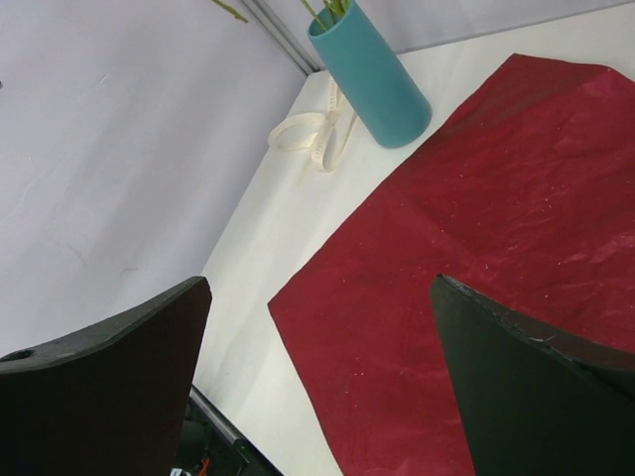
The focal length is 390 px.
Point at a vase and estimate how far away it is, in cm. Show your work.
Pixel: (369, 73)
Edge pixels: (342, 92), (396, 55)
Apparent span = √((396 − 342)² + (92 − 55)²) = 65 px
Physical span ≈ 8.7 cm
Depth = focal length × physical span ÷ apparent span = 390 × 8.7 ÷ 65 = 52.2 cm
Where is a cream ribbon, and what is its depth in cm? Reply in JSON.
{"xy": [338, 108], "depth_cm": 76.1}
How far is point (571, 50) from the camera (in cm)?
49.4
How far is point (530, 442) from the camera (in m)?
0.08
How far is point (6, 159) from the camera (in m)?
0.60
